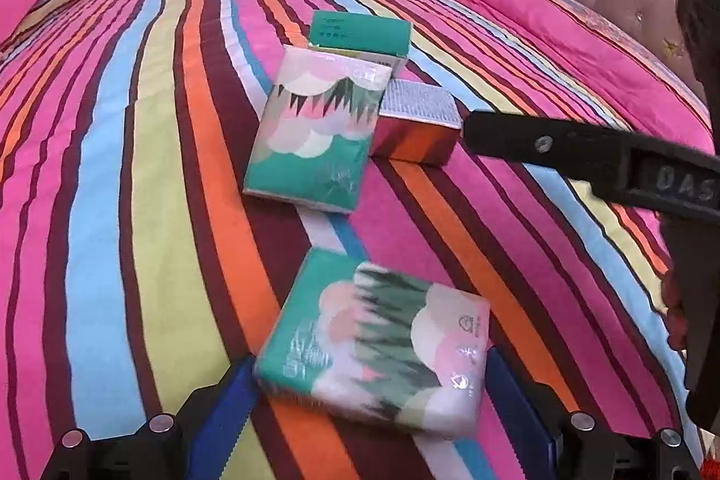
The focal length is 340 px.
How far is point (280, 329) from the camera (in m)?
0.105
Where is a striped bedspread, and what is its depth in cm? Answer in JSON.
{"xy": [93, 219], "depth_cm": 12.5}
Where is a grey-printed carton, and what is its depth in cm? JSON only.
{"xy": [419, 130], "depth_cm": 16.5}
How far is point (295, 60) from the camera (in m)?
0.127
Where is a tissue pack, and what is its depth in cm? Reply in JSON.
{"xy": [377, 347], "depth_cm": 10.4}
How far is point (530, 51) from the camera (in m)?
0.432
